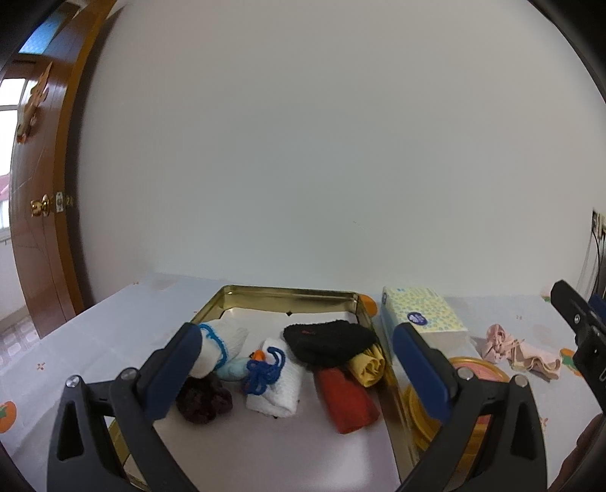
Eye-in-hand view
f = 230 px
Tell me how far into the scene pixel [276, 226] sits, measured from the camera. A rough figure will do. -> As far as I can tell, pixel [276, 226] is 42 centimetres from the camera.
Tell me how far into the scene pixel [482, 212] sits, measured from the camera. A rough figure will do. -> As far as I can tell, pixel [482, 212] is 34 centimetres from the camera.
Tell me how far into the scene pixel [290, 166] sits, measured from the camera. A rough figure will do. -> As far as I can tell, pixel [290, 166] is 38 centimetres from the camera.
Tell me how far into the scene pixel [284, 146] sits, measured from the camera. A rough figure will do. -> As far as I can tell, pixel [284, 146] is 37 centimetres from the camera.
